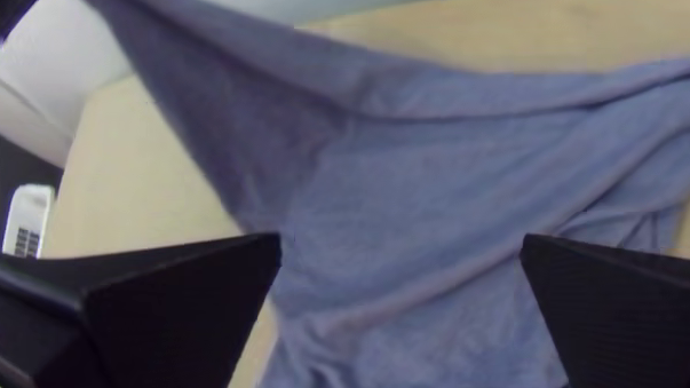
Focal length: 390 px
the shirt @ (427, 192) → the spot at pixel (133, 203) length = 42.1 cm
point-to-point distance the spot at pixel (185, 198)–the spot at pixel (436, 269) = 31.6 cm
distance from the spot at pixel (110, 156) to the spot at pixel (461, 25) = 57.6 cm
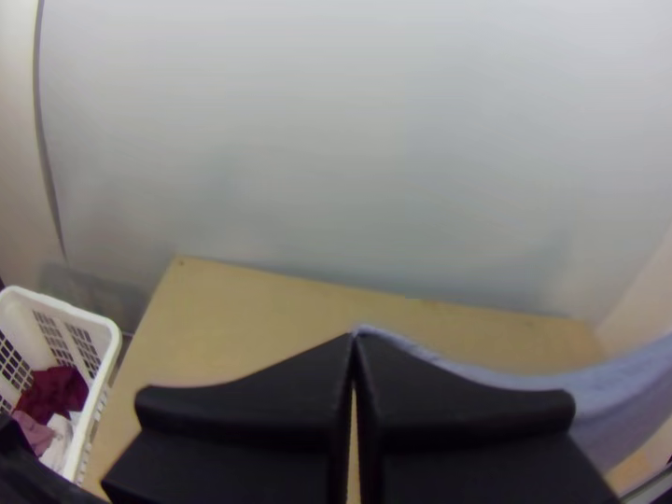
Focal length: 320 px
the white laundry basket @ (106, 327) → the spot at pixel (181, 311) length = 15.9 cm
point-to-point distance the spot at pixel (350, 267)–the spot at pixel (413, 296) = 18.6 cm
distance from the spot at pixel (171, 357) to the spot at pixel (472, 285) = 69.5 cm
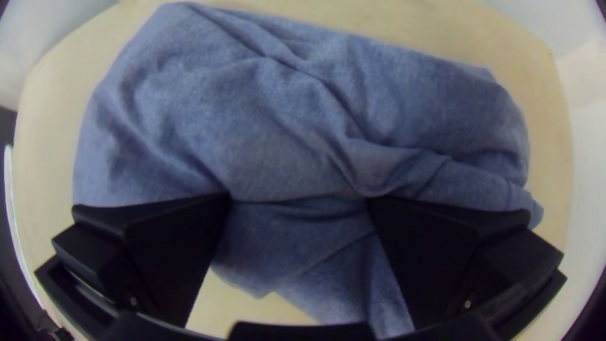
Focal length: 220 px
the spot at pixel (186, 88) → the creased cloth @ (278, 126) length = 5.2 cm
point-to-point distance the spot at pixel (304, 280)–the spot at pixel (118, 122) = 13.7 cm
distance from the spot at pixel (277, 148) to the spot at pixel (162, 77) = 7.8 cm
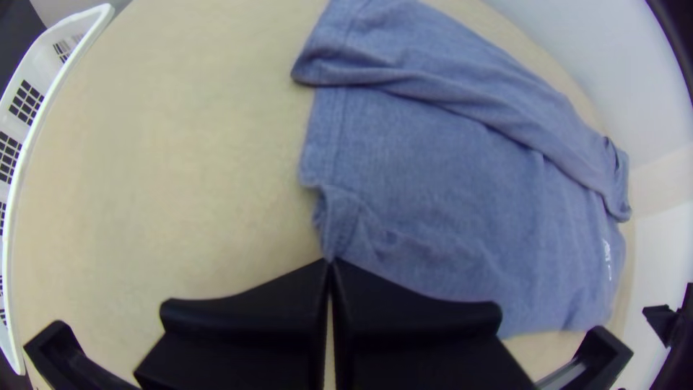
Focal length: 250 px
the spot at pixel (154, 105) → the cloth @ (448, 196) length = 21.8 cm
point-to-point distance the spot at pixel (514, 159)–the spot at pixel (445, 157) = 8.1 cm
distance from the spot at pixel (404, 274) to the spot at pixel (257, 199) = 9.8 cm
